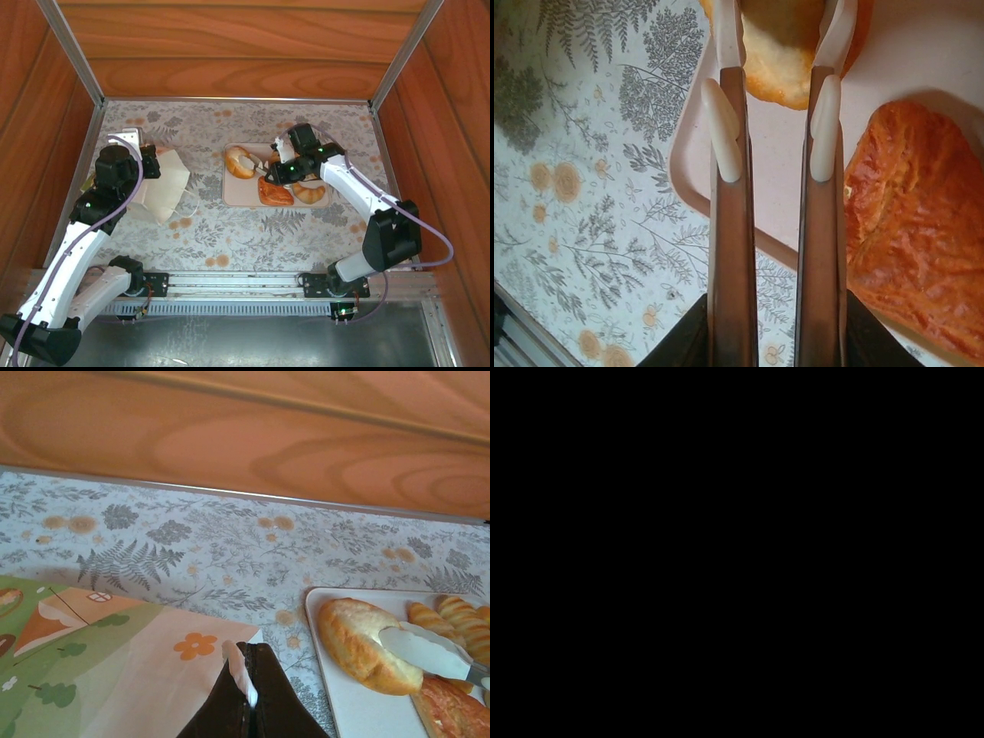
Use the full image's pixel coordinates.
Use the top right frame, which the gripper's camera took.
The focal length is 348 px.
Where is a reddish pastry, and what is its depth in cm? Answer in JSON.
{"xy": [926, 242], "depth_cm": 15.6}
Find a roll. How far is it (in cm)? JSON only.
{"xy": [779, 59], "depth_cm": 15.7}
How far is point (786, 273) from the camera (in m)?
0.238
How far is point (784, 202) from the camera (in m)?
0.234
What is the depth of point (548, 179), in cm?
34.4
